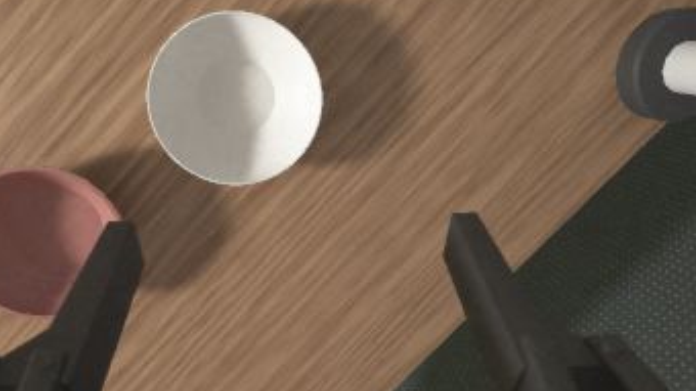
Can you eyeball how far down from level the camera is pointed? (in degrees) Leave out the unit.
67
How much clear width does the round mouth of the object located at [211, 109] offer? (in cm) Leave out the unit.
12
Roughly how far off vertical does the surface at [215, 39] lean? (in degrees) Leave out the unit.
55
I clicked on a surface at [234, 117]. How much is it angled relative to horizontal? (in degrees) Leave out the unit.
0
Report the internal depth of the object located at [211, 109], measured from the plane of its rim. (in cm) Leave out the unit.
3
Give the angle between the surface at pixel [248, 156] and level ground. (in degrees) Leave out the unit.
37
